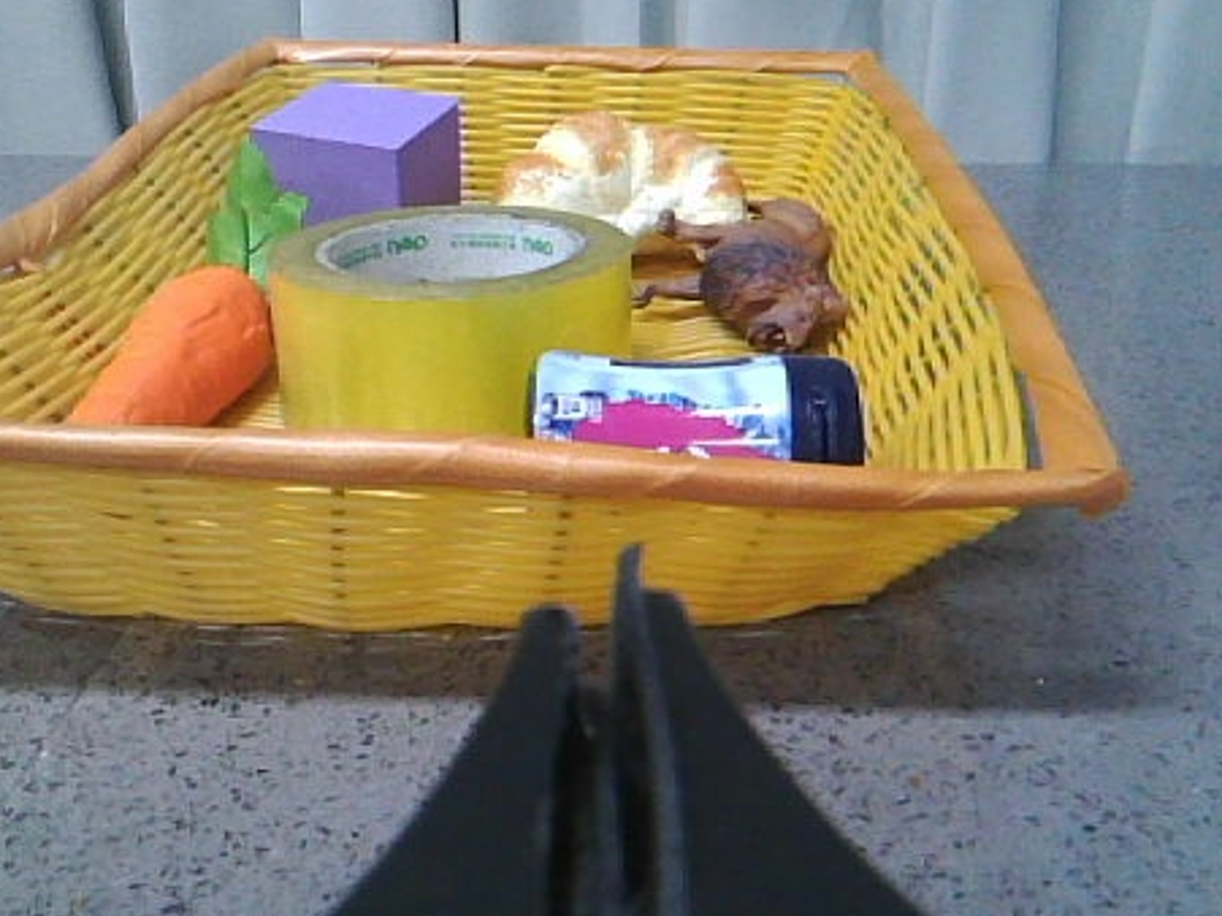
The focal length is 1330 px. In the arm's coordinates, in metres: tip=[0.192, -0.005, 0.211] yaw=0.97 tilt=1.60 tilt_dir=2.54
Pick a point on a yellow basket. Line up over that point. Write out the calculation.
Yellow basket: pixel (402, 518)
Going straight down, the gripper lands: below the picture
Error right in the picture ≈ -0.042 m
Error up in the picture ≈ 0.141 m
Picture right, in the arm's axes = (cos(yaw), sin(yaw)) = (cos(0.97), sin(0.97)) = (0.565, 0.825)
Picture up, in the arm's axes = (-sin(yaw), cos(yaw)) = (-0.825, 0.565)
Move = error right × picture right + error up × picture up = -0.042 × (0.565, 0.825) + 0.141 × (-0.825, 0.565) = (-0.140, 0.045) m
New position = tip + move = (0.192, -0.005) + (-0.140, 0.045) = (0.052, 0.040) m
Distance to move = √((-0.140)² + 0.045²) = 0.147 m
Lined up already (within 0.02 m)? 0.147 ≥ 0.02, so no
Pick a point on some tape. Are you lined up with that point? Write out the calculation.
Tape: pixel (448, 315)
Going straight down, the gripper lands: below the picture
Error right in the picture ≈ -0.043 m
Error up in the picture ≈ 0.241 m
Picture right, in the arm's axes = (cos(yaw), sin(yaw)) = (cos(0.97), sin(0.97)) = (0.565, 0.825)
Picture up, in the arm's axes = (-sin(yaw), cos(yaw)) = (-0.825, 0.565)
Move = error right × picture right + error up × picture up = -0.043 × (0.565, 0.825) + 0.241 × (-0.825, 0.565) = (-0.223, 0.101) m
New position = tip + move = (0.192, -0.005) + (-0.223, 0.101) = (-0.031, 0.096) m
Distance to move = √((-0.223)² + 0.101²) = 0.245 m
Lined up (within 0.02 m)? 0.245 ≥ 0.02, so no
